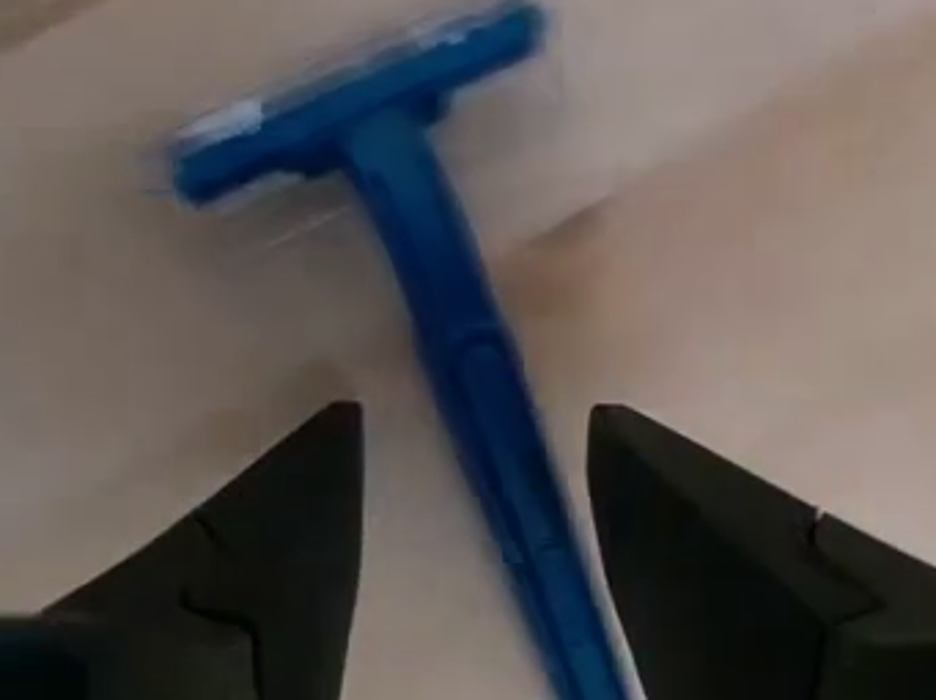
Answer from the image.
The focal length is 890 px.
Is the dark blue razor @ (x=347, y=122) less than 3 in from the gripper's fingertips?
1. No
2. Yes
2
